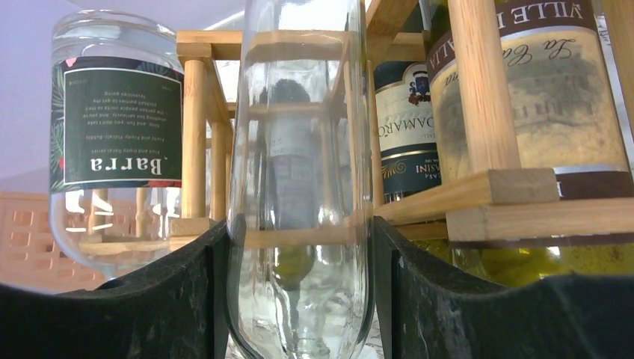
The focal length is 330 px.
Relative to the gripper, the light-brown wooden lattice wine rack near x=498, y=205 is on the right.
